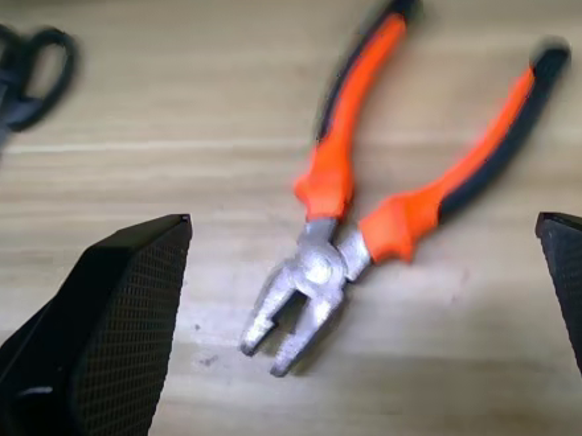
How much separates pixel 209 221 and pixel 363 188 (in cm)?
6.5

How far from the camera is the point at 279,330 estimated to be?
0.655 ft

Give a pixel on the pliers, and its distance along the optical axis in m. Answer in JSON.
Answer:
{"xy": [398, 200], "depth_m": 0.185}

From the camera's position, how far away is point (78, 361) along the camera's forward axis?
0.062 meters

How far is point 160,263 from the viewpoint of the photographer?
0.292ft

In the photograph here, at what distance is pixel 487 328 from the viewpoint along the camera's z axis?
0.183 meters

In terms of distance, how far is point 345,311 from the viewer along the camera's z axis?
19.5cm

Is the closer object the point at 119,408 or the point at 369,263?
the point at 119,408

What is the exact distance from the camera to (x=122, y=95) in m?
0.247

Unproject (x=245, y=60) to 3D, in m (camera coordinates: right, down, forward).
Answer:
(-0.021, -0.072, 0.236)

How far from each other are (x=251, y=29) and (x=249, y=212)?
0.291 feet

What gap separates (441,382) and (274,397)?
0.196ft

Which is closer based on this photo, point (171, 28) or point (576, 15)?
point (576, 15)

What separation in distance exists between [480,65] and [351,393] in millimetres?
139

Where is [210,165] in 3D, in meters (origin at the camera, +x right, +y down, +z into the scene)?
(-0.034, -0.023, 0.225)

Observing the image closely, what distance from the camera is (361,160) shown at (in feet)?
0.686

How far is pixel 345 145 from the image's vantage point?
198 mm

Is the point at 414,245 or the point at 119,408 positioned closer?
the point at 119,408
